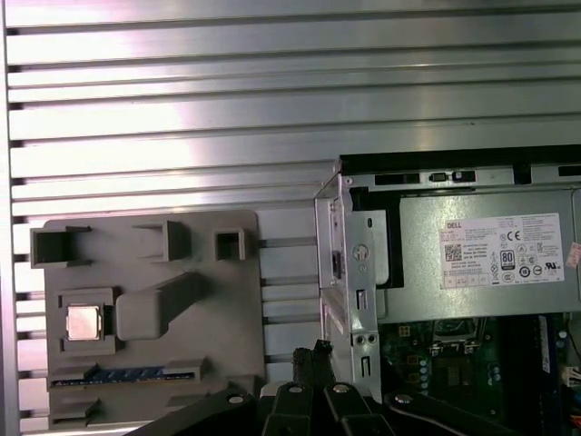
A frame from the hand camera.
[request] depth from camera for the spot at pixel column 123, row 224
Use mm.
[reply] 369
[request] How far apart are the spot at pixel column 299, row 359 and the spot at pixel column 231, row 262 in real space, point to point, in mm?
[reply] 227
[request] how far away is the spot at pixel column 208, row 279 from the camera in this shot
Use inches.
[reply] 14.5
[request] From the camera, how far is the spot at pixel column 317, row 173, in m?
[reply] 0.380
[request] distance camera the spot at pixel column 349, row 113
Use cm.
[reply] 38.3
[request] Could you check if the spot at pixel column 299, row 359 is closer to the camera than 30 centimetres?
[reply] Yes
